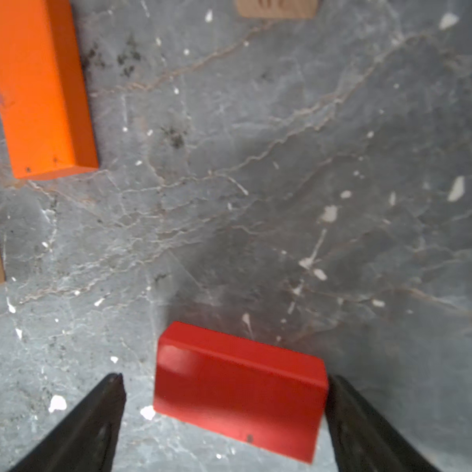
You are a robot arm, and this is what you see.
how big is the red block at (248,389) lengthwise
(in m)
0.059 meters
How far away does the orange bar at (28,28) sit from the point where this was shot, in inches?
3.6 inches
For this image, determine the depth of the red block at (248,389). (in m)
0.091 meters
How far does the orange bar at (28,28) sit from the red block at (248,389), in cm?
13.9 centimeters
